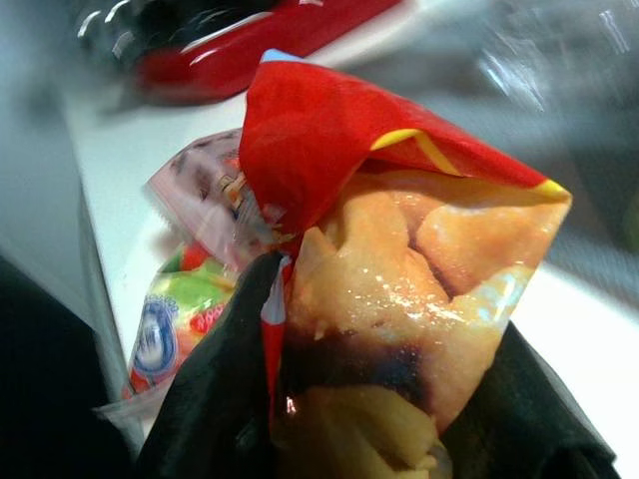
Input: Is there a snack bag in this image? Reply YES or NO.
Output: YES
